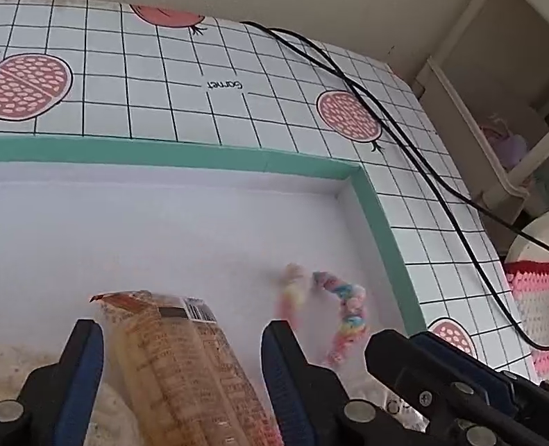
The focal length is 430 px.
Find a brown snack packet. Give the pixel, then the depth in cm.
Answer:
(195, 391), 13.1 cm

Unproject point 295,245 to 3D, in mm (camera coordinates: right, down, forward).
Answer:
(12, 12, 241)

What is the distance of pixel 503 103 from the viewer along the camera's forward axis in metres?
0.580

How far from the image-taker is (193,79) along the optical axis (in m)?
0.290

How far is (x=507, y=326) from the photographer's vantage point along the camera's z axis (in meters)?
0.301

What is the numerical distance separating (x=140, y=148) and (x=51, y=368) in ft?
0.452

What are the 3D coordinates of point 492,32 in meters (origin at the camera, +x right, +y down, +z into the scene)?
(0.301, -0.242, 0.472)

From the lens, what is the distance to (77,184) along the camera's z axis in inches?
7.76

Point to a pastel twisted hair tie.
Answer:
(354, 313)

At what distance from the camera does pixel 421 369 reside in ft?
0.436

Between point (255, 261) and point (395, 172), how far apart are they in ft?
0.543

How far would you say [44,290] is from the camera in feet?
0.539

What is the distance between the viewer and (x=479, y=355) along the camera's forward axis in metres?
0.269

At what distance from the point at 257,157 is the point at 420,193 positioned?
0.165 metres

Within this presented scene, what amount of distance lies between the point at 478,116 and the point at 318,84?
0.325 metres

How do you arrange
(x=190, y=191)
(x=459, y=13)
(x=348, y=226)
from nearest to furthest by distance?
1. (x=190, y=191)
2. (x=348, y=226)
3. (x=459, y=13)

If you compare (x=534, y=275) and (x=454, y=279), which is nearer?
(x=454, y=279)

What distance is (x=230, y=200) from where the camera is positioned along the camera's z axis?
0.777 feet

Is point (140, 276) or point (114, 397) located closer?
point (114, 397)
